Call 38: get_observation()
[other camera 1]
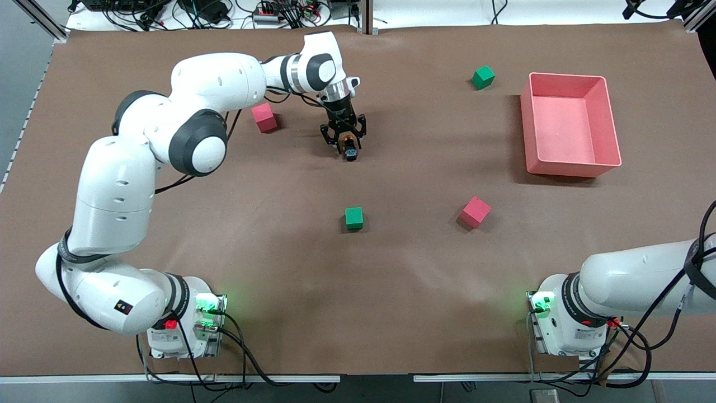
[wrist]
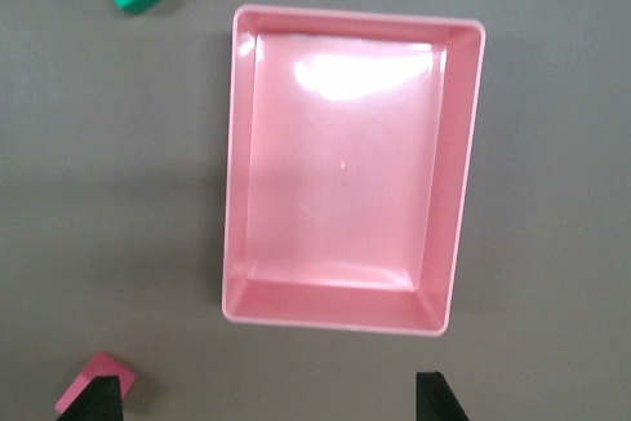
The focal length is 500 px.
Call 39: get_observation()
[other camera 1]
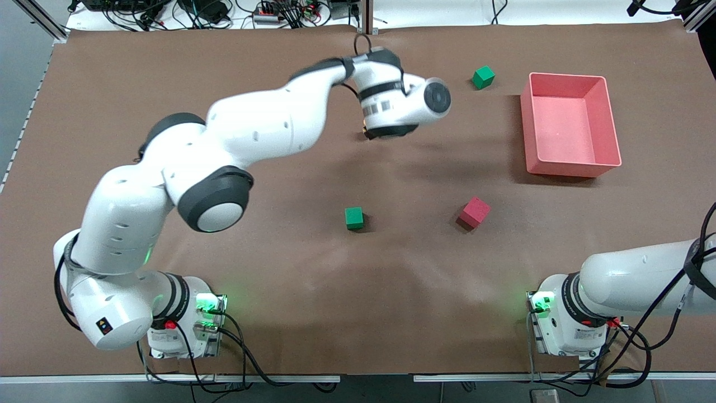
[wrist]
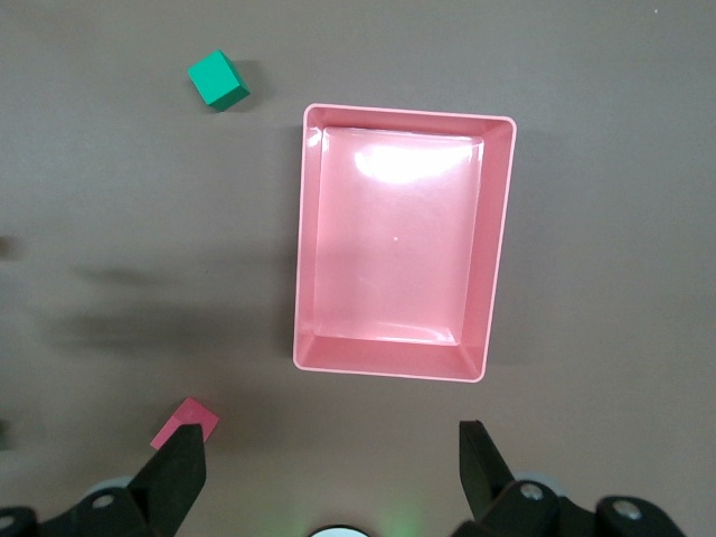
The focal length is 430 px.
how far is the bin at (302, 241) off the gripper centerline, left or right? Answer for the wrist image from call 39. 2.3 inches left to line up with the bin at (302, 241).
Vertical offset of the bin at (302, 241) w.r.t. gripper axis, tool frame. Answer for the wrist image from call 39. A correction of 2.0 inches up.
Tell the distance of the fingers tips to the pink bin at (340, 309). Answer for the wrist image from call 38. Roughly 16.4 inches.
